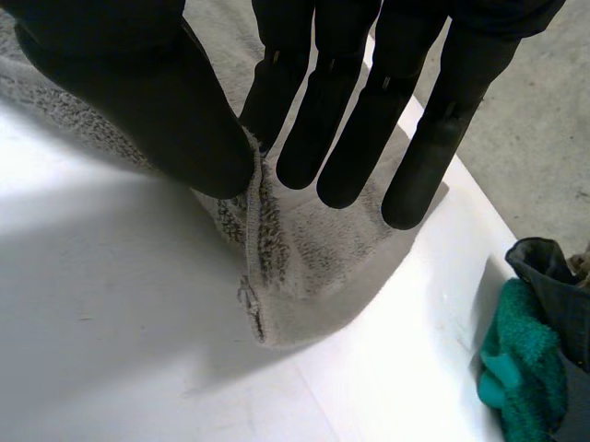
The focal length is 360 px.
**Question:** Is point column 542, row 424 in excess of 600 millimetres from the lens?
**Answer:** no

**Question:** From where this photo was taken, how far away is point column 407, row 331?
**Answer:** 237 millimetres

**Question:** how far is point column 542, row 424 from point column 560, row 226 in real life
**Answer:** 423 millimetres

